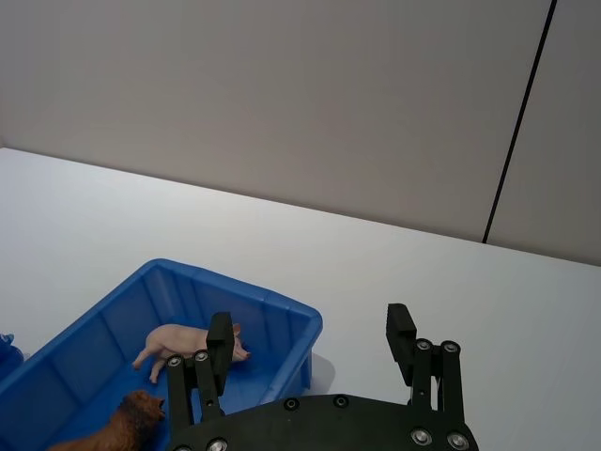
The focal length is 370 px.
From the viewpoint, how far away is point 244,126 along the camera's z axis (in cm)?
51.5

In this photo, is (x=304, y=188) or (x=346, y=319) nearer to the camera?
(x=346, y=319)

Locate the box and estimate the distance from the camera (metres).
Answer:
(283, 315), 0.296 metres

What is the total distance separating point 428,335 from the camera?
1.147 ft

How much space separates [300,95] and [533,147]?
26.7cm

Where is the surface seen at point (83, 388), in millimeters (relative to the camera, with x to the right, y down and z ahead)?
(-175, 132, 298)

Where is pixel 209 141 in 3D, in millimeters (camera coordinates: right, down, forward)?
(-134, -127, 555)

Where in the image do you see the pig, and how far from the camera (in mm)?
(178, 340), 324 mm

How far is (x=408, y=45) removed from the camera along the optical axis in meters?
0.38

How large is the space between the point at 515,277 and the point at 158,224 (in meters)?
0.46

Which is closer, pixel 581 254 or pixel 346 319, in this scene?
pixel 346 319

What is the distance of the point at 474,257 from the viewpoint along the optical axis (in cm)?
42.7

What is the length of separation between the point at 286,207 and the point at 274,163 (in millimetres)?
64

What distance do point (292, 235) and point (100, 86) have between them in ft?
1.30

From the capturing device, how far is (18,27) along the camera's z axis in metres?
0.58

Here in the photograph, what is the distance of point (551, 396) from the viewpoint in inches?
11.60

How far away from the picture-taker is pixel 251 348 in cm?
34.0

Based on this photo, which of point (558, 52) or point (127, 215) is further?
point (127, 215)

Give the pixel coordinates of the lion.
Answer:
[122, 427]

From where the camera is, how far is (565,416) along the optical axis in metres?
0.28
